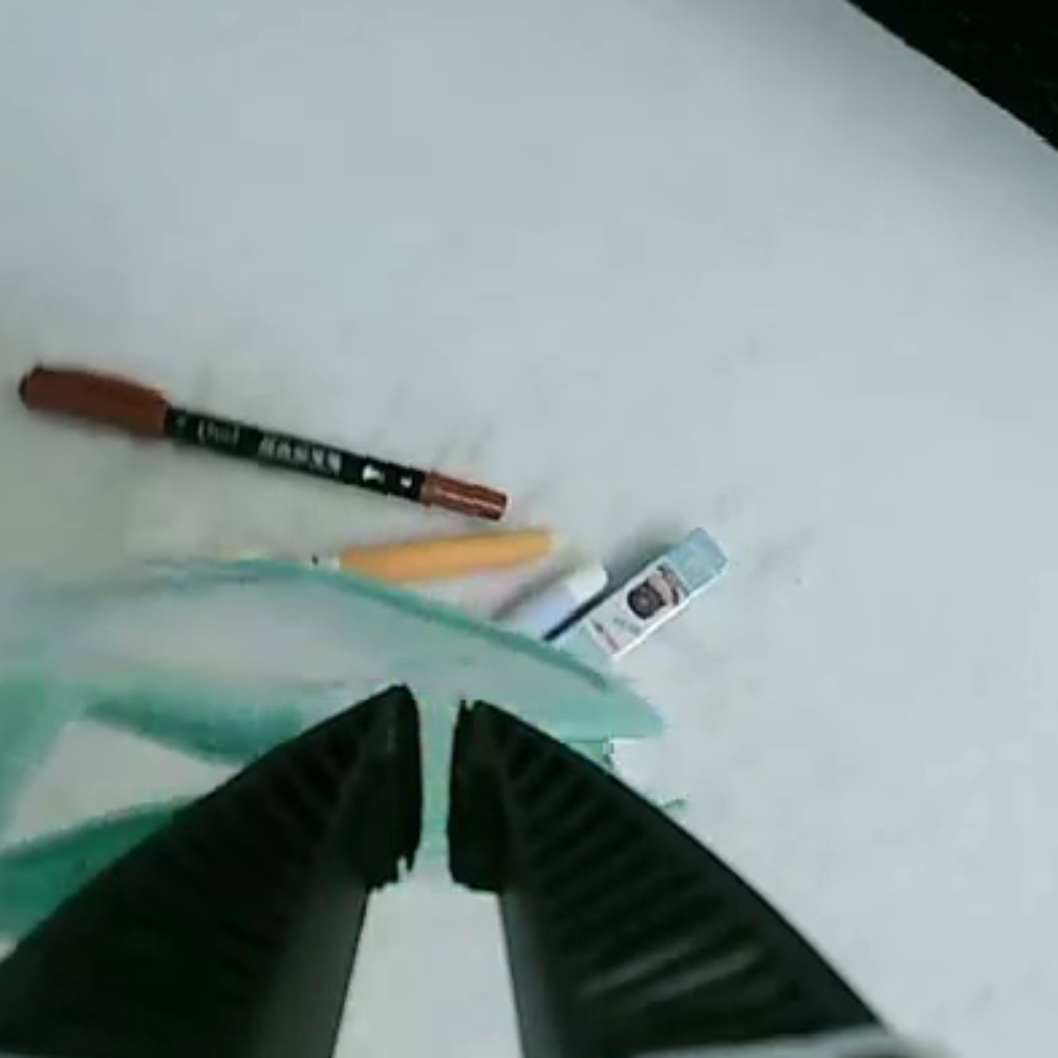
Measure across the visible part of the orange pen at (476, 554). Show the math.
Real size ≈ 6.4 cm
Edges: (338, 568), (552, 547)
Size in the image = √((552 − 338)² + (568 − 547)²) = 215 px
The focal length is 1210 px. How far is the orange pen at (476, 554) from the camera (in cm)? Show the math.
Distance = focal length × real size ÷ size in the image = 1210 × 6.4 ÷ 215 = 36.0 cm
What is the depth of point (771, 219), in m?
0.42
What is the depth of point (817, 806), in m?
0.35
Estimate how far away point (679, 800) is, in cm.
34.5
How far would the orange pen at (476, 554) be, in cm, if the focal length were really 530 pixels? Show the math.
Distance = focal length × real size ÷ size in the image = 530 × 6.4 ÷ 215 = 15.8 cm
